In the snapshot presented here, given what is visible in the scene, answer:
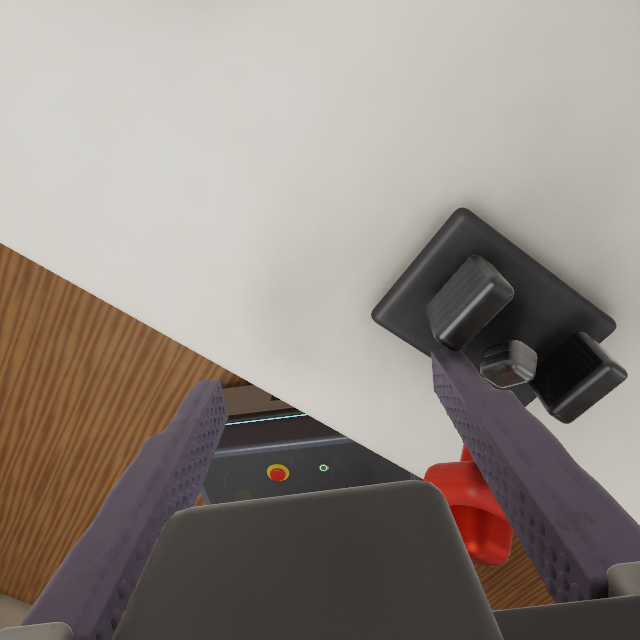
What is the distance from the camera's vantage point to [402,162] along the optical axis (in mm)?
168

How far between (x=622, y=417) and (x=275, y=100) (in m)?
0.22

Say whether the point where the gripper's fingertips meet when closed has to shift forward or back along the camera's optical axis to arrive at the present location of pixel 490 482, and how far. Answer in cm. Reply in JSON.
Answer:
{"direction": "back", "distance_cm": 5.8}

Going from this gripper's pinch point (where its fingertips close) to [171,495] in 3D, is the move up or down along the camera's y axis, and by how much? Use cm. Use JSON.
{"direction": "down", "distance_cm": 1.9}

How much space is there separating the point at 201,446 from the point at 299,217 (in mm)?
98

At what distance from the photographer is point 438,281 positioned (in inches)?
6.97

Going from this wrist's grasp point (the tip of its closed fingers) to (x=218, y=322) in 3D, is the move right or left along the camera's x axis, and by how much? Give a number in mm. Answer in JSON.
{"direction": "left", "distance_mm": 51}

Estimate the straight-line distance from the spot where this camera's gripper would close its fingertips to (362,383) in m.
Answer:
0.05

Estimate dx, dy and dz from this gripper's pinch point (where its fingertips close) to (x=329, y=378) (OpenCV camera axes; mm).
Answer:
(2, 4, 49)

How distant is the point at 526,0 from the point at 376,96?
0.06m

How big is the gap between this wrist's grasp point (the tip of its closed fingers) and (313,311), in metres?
0.04

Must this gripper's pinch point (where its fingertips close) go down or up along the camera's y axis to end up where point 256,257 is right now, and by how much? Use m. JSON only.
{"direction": "up", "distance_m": 0.052}

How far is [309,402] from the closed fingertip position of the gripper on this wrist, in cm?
6.0

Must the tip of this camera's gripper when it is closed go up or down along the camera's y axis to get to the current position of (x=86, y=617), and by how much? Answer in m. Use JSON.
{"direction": "down", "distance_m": 0.026}

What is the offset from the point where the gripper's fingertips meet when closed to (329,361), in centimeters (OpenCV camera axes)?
(0.2, -0.5, 4.5)

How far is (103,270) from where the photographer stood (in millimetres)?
195

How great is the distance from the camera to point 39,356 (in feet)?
3.69

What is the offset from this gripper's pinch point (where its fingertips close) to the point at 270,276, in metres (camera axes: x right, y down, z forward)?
(-0.025, -0.044, 0.026)

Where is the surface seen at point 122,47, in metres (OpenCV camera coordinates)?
(-0.071, -0.098, 0.155)

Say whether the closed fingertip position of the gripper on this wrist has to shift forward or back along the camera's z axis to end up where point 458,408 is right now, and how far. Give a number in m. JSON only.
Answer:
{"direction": "back", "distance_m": 0.033}
